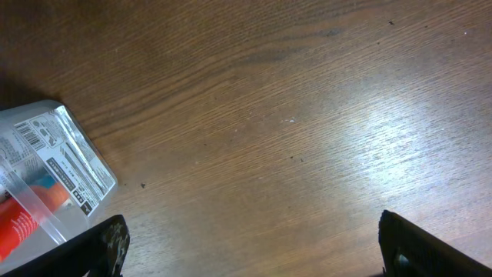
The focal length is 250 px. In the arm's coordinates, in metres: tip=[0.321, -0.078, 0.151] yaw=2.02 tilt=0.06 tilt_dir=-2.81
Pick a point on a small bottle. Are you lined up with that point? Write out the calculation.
Small bottle: at (18, 223)
Spot straight below the gripper: (243, 113)
Gap right in the picture ≈ -0.150 m
Gap up in the picture ≈ -0.047 m
Picture right, in the arm's axes = (cos(yaw), sin(yaw)) = (cos(2.02), sin(2.02)) = (-0.434, 0.901)
Picture up, in the arm's axes = (-sin(yaw), cos(yaw)) = (-0.901, -0.434)
Move = gap right × picture right + gap up × picture up = -0.150 × (-0.434, 0.901) + (-0.047) × (-0.901, -0.434) = (0.107, -0.115) m
New position = tip + move = (0.321, -0.078) + (0.107, -0.115) = (0.428, -0.193) m
Length of the move = √(0.107² + (-0.115)²) = 0.157 m
Lined up (within 0.02 m)? 0.157 ≥ 0.02, so no
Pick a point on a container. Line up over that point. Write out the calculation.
Container: at (47, 147)
Spot straight below the gripper: (243, 113)
Gap right in the picture ≈ -0.157 m
Gap up in the picture ≈ -0.013 m
Picture right, in the arm's axes = (cos(yaw), sin(yaw)) = (cos(2.02), sin(2.02)) = (-0.434, 0.901)
Picture up, in the arm's axes = (-sin(yaw), cos(yaw)) = (-0.901, -0.434)
Move = gap right × picture right + gap up × picture up = -0.157 × (-0.434, 0.901) + (-0.013) × (-0.901, -0.434) = (0.080, -0.136) m
New position = tip + move = (0.321, -0.078) + (0.080, -0.136) = (0.401, -0.214) m
Length of the move = √(0.080² + (-0.136)²) = 0.158 m
Lined up before the move (within 0.02 m)? 0.158 ≥ 0.02, so no
